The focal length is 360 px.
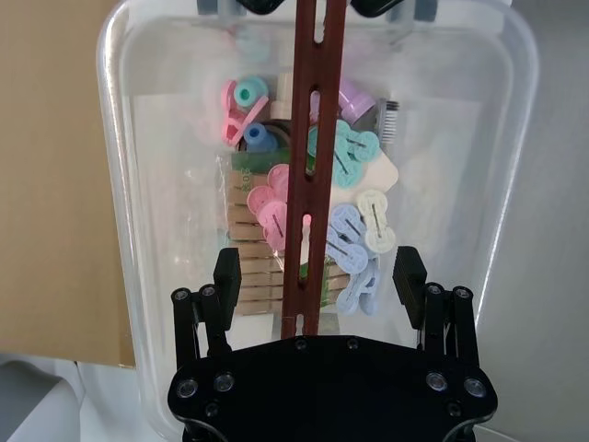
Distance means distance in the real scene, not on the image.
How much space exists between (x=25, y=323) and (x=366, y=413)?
0.504 meters

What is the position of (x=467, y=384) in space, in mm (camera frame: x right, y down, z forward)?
(53, 49, 108)

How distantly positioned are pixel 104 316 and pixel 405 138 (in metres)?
0.402

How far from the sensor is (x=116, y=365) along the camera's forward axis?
1.530ft

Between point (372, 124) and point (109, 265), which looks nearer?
point (372, 124)

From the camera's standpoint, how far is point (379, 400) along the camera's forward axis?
104 millimetres

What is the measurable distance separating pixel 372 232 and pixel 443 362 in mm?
188

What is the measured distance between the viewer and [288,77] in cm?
28.1

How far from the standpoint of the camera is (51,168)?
1.250 ft

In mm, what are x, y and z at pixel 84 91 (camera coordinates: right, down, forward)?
(-206, -128, 353)

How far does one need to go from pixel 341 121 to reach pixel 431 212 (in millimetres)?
125

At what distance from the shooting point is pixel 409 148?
31.1 centimetres

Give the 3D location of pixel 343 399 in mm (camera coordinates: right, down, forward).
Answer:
(15, 52, 104)

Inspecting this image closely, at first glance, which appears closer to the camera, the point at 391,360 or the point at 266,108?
the point at 391,360

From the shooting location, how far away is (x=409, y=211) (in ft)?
1.082

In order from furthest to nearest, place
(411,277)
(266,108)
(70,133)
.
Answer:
(70,133) > (266,108) > (411,277)

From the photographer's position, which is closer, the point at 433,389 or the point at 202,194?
the point at 433,389

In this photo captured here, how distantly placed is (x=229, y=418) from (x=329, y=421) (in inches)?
1.09

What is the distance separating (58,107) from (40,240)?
15.5 cm

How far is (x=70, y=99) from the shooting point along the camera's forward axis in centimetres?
35.6

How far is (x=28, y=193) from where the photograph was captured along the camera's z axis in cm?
39.0

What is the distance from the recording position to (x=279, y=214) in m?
0.277

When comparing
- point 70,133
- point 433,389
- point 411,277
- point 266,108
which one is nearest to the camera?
point 433,389
